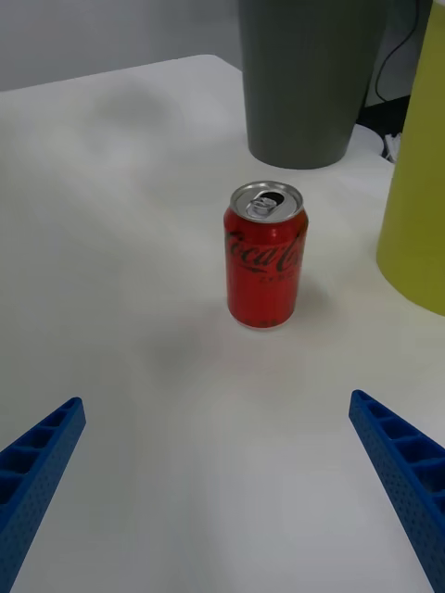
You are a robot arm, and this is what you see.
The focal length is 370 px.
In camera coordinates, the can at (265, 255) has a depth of 27.1 cm.
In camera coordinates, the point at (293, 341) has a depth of 33.8 cm.
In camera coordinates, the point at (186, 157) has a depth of 59.3 cm.
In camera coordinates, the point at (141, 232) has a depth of 45.6 cm.
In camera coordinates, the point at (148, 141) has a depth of 63.6 cm.
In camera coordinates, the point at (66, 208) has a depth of 49.5 cm.
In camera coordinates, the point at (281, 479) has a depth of 25.6 cm.
